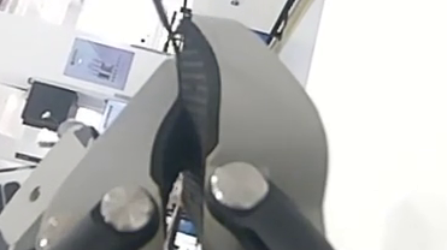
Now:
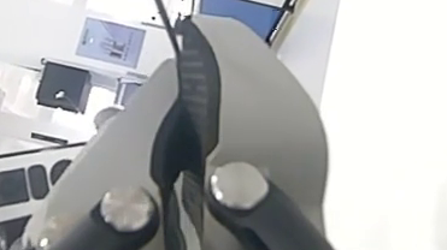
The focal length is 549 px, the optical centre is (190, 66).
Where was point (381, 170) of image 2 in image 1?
[363, 189]
